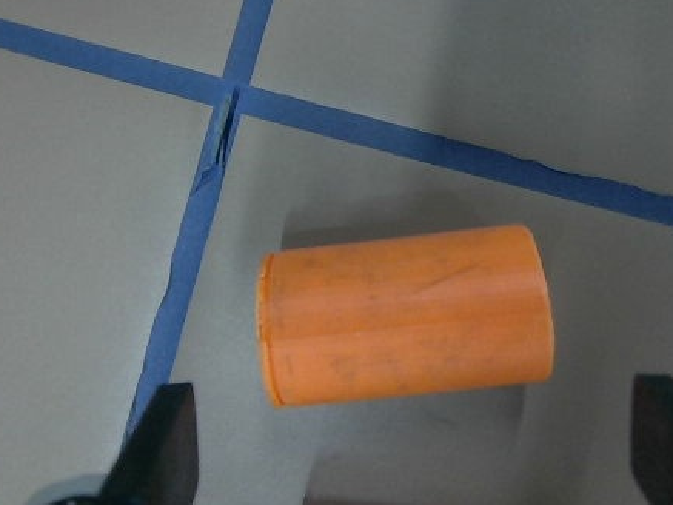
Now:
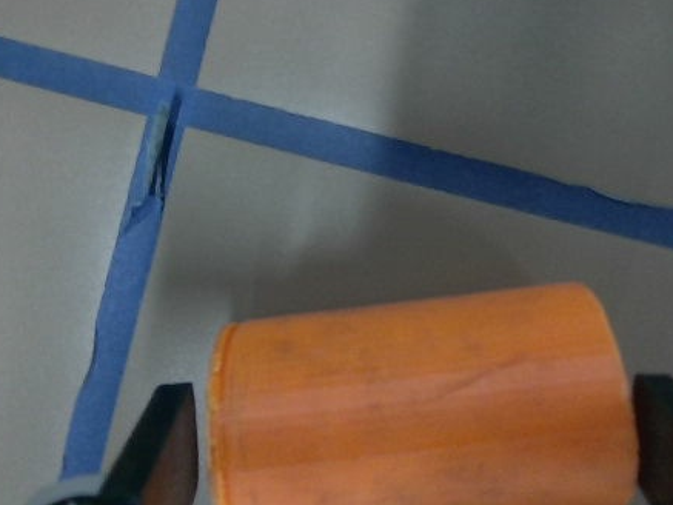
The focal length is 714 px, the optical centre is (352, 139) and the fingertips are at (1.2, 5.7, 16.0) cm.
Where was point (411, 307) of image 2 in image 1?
[404, 238]
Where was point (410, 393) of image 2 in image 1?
[396, 289]
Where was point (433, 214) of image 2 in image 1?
[424, 181]
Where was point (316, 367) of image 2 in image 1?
[332, 273]
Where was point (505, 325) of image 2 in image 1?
[464, 247]
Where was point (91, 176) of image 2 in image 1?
[171, 149]
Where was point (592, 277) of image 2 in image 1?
[537, 227]
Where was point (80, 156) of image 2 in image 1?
[164, 134]
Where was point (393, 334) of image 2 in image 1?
[386, 254]
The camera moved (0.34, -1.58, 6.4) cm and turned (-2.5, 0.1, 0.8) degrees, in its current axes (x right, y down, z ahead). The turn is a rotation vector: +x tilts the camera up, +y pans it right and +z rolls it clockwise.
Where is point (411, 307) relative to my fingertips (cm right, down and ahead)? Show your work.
Same point in image 1: (404, 238)
Lens distortion: small
With the camera's turn undone = (404, 238) rotated by (2.5, -0.1, -0.8) degrees = (404, 206)
Shift in y = 206 - 307 = -101 px
Pixels from centre = 206 - 139 = 67 px
Depth = (focal length * move down - pixels from centre * move ahead) / shift = (714 * (-1.58) - 67 * 6.4) / (-101) = (-1128.12 - 428.8) / (-101) = -1556.92 / (-101) = 15.4 cm
Right of the camera = (x - centre x) * depth / focal length = (411 - 352) * 15.4 / 714 = 1.3 cm
Down from the camera = (y - centre y) * depth / focal length = (307 - 139) * 15.4 / 714 = 3.6 cm
Offset = (right, down, depth) - fingertips = (1.3, 3.6, 15.4) - (1.2, 5.7, 16.0) = (0.1, -2.1, -0.6) cm
Is that point where the fingertips would close? no
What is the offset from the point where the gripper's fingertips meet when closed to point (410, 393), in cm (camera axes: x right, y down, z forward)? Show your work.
Same point in image 1: (396, 289)
Lens distortion: small
With the camera's turn undone = (396, 289) rotated by (2.5, -0.1, -0.8) degrees = (396, 256)
Shift in y = 256 - 393 = -137 px
Pixels from centre = 256 - 139 = 117 px
Depth = (focal length * move down - pixels from centre * move ahead) / shift = (714 * (-1.58) - 117 * 6.4) / (-137) = (-1128.12 - 748.8) / (-137) = -1876.92 / (-137) = 13.7 cm
Right of the camera = (x - centre x) * depth / focal length = (410 - 352) * 13.7 / 714 = 1.1 cm
Down from the camera = (y - centre y) * depth / focal length = (393 - 139) * 13.7 / 714 = 4.9 cm
Offset = (right, down, depth) - fingertips = (1.1, 4.9, 13.7) - (1.2, 5.7, 16.0) = (-0.1, -0.8, -2.3) cm
Is that point where the fingertips would close? maybe
